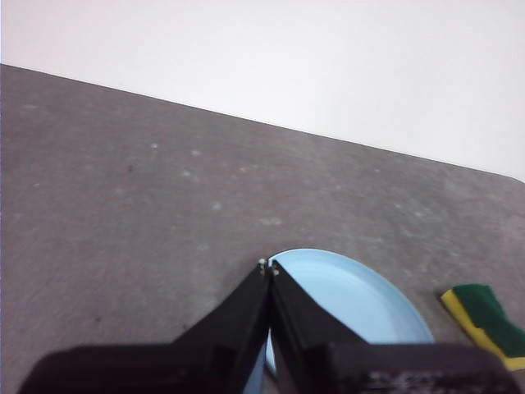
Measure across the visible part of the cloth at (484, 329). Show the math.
Physical size ≈ 4.9 cm
Opposite edges: (472, 340), (505, 313)
Size in pixels = √((505 - 472)² + (340 - 313)²) = 43 px
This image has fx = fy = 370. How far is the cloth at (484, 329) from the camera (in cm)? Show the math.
Depth = focal length · physical size / size in pixels = 370 · 4.9 / 43 = 42.2 cm
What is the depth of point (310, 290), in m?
0.422
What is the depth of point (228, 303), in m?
0.098
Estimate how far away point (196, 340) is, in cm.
8.0
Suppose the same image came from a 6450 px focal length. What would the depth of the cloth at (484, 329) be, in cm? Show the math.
Depth = focal length · physical size / size in pixels = 6450 · 4.9 / 43 = 735.0 cm
